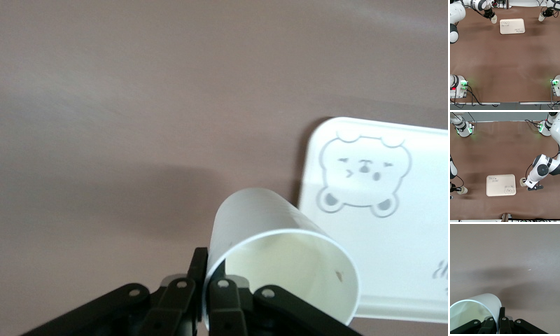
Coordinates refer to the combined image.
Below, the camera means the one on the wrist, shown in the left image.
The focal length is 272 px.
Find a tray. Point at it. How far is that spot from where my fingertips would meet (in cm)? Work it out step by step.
Where the fingertips would meet: pixel (209, 273), depth ~ 16.4 cm
Tray: pixel (399, 266), depth ~ 31.0 cm
Forward = object depth - fingertip depth = 31.0 - 16.4 = 14.6 cm
Right of the fingertips ~ 21.0 cm
Down from the fingertips ~ 4.9 cm
Total distance = sqrt(forward**2 + right**2 + down**2) = sqrt(14.6**2 + 21.0**2 + 4.9**2) = 26.0 cm
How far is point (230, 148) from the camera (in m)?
0.28
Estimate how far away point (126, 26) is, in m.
0.26
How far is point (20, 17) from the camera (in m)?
0.25
